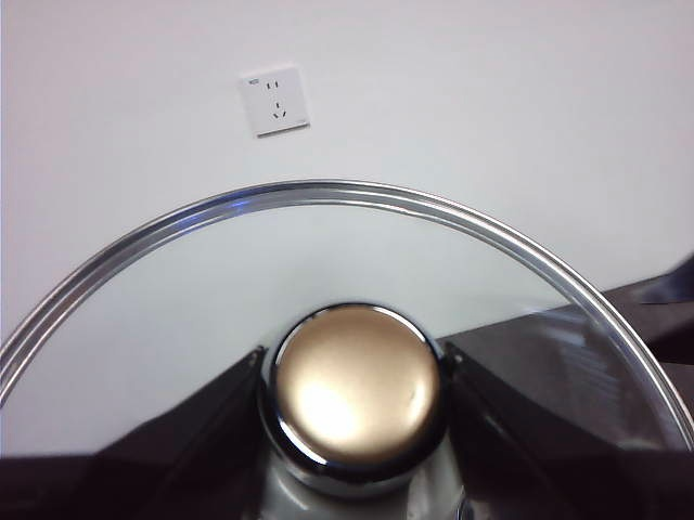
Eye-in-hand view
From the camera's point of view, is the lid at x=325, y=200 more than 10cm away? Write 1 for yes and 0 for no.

1

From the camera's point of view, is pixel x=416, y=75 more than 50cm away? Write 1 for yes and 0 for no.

1

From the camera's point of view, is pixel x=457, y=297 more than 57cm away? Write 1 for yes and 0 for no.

1

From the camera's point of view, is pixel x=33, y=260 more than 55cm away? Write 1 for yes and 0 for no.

1

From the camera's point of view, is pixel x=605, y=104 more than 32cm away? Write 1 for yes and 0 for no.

1

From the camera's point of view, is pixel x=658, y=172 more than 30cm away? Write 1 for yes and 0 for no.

1

